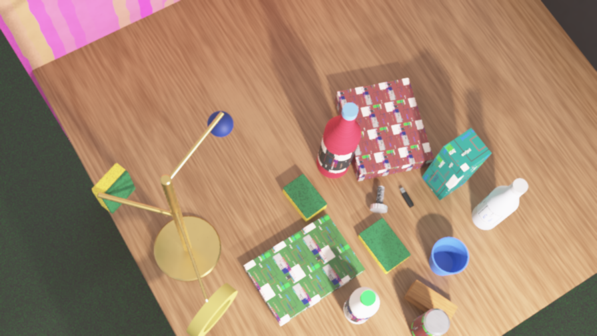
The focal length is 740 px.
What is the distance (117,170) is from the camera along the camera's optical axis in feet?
4.361

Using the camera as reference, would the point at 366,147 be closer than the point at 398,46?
Yes

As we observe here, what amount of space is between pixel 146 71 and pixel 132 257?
0.977 metres

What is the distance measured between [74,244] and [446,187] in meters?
1.439

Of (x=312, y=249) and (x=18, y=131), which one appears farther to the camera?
(x=18, y=131)

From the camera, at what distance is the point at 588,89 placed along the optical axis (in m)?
1.802

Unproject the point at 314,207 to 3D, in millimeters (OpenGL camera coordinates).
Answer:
(34, -87, -1624)

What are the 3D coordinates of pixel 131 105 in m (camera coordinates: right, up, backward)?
(-0.385, 0.145, -1.708)

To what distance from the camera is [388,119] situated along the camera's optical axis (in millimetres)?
1686

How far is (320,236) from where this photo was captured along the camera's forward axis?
1.608 meters

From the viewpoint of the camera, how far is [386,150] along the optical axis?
1.661 meters

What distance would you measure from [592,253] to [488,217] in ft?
0.907

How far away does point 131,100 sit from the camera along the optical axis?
5.615 feet

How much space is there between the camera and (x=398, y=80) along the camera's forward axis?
1.721 m

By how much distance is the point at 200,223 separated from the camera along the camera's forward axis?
1612 mm

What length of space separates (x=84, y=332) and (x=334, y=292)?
118.1 cm

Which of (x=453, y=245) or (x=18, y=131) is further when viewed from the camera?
(x=18, y=131)

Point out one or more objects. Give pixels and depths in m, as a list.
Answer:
- block (428,299): 1.561 m
- sponge (384,245): 1.612 m
- ball (222,125): 1.182 m
- plug (406,197): 1.667 m
